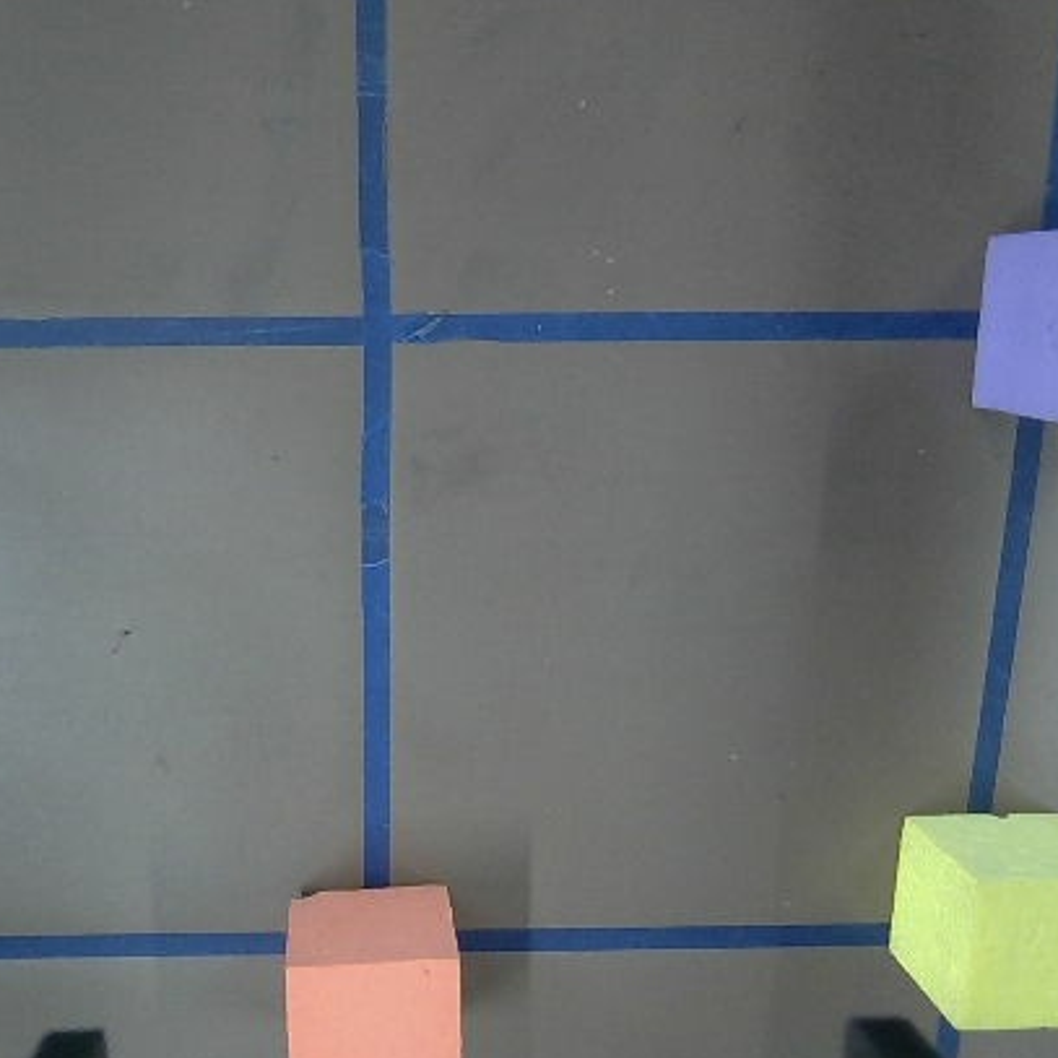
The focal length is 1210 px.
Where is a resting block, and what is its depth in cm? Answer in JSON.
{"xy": [1017, 913], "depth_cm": 41.9}
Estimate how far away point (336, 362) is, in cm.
42.7
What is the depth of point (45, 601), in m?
0.447
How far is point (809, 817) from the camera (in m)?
0.474
